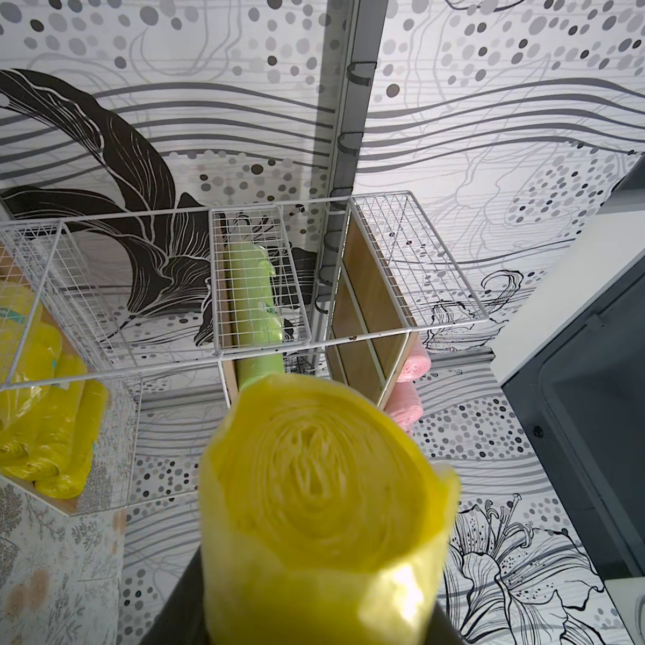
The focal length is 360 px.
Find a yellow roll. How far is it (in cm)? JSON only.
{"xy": [355, 560], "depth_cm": 5.7}
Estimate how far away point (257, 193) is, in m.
0.522
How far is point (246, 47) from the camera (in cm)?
38.4
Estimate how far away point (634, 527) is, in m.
2.124
